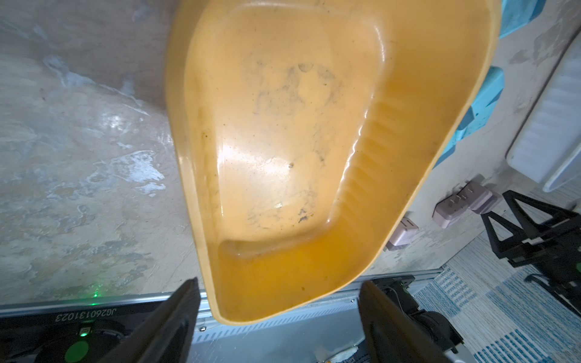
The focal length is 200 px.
Operator: The yellow tub at pixel (319,96) — how much sideways and how much up or down to line up in m? Number only. Positive means left and up.
Robot: -0.027, +0.070
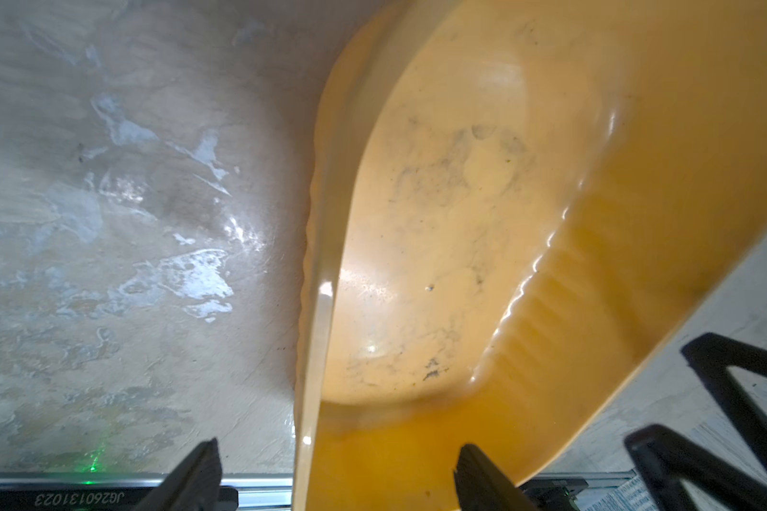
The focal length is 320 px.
Operator: The yellow tub at pixel (562,154) — how much sideways and how much up or down to line up in m? Number only. Positive means left and up.
Robot: -0.100, +0.070
